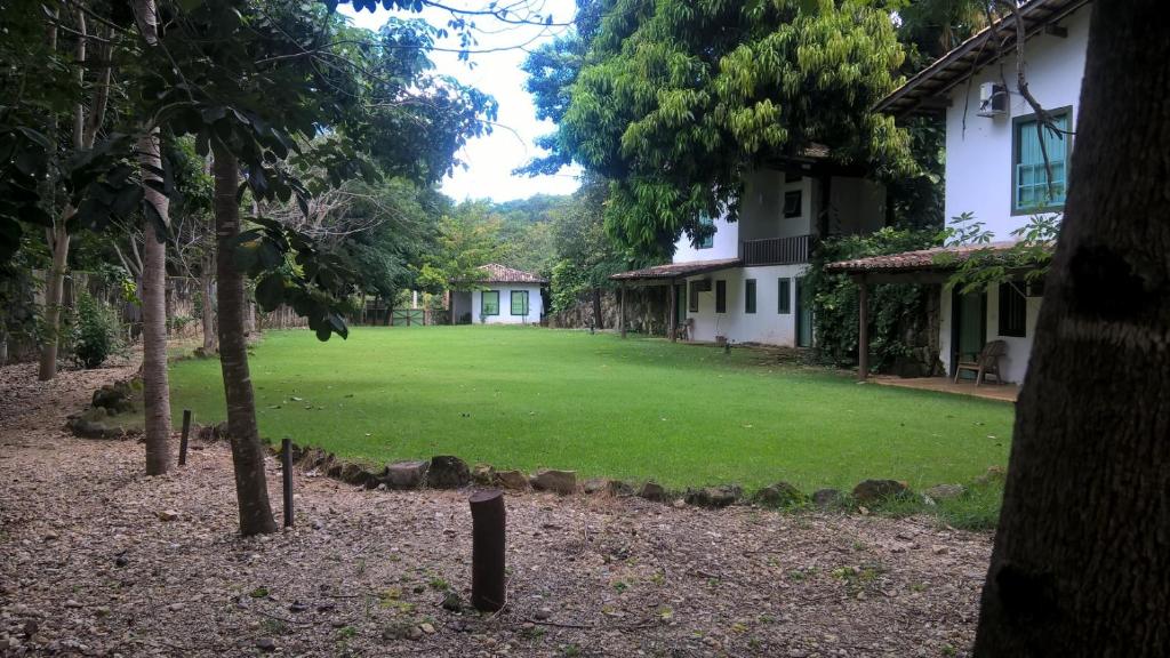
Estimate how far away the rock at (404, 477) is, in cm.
614.8
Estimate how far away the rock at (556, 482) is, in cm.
601.2
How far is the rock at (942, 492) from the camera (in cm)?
599.0
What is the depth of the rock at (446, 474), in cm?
615.2
